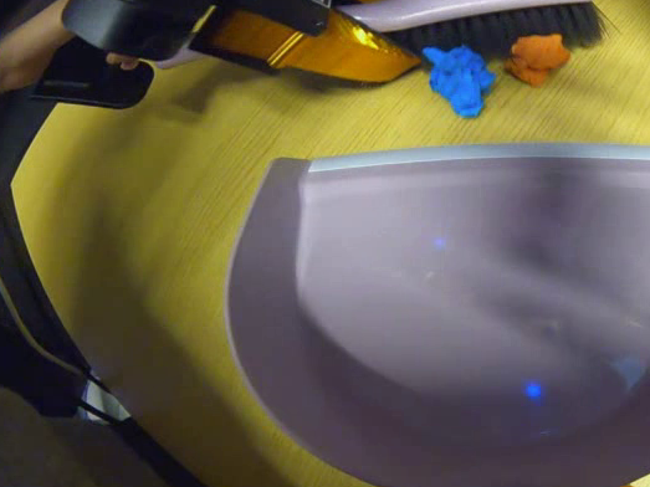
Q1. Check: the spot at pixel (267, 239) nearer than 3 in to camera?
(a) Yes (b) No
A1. (b)

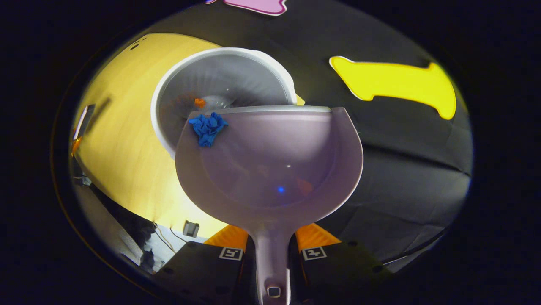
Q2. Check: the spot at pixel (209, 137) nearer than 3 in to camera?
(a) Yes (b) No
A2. (b)

